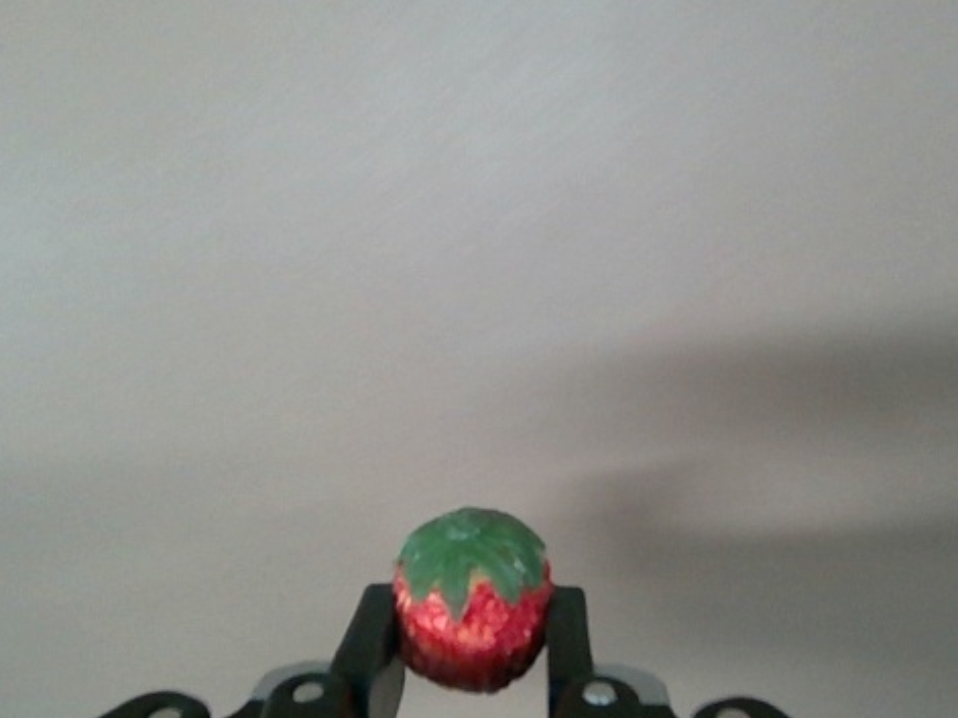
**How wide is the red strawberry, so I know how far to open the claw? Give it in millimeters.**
29

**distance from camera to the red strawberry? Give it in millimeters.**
142

